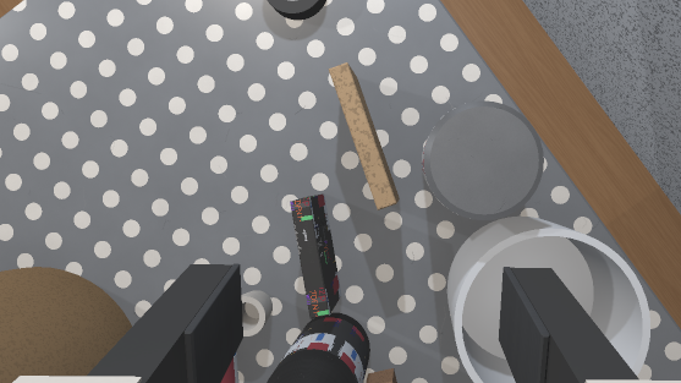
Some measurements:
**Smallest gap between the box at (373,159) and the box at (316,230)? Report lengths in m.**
roughly 0.04 metres

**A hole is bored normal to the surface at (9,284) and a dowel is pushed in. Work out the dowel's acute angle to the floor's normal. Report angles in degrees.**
roughly 88°

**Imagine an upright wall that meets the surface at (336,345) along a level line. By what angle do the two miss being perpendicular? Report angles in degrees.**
roughly 90°

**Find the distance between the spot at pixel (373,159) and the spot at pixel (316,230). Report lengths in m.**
roughly 0.07 metres

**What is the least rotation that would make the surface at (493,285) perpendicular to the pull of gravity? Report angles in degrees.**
roughly 0°

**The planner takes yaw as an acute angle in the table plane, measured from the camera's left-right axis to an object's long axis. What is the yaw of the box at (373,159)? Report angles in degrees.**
roughly 71°

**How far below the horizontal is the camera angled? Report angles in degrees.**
roughly 81°

